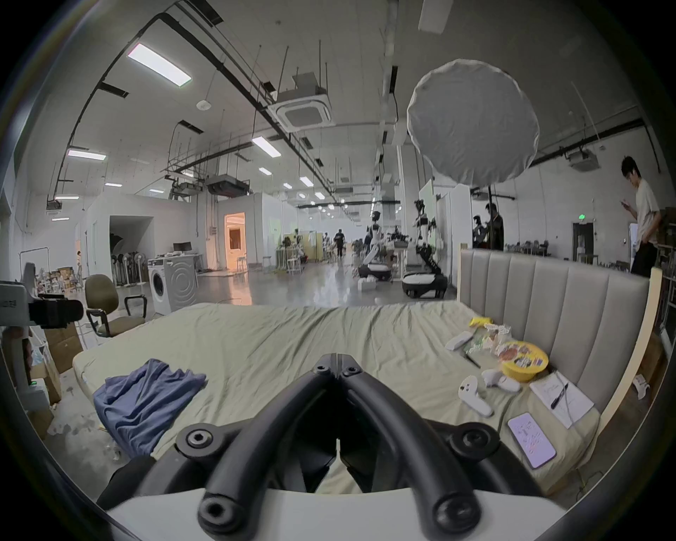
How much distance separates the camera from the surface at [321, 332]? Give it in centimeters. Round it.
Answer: 88 cm
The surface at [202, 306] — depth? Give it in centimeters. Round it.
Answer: 127 cm
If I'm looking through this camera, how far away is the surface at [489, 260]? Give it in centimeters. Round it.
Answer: 79 cm
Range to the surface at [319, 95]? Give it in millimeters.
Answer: 2387 mm
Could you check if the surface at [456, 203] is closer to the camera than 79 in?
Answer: no
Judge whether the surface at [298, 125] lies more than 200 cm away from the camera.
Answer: yes
